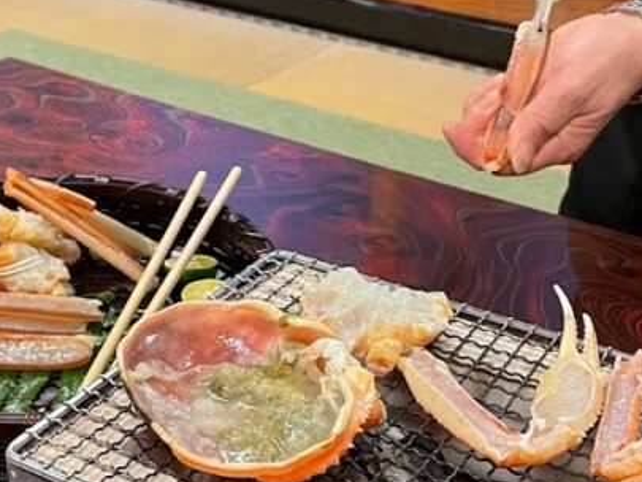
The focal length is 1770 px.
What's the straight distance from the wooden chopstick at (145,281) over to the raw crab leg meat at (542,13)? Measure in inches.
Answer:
I get 11.0 in.
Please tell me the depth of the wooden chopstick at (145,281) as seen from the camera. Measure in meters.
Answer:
The wooden chopstick at (145,281) sits about 1.048 m away.
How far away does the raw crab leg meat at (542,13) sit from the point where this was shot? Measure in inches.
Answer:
It's 37.8 in away.
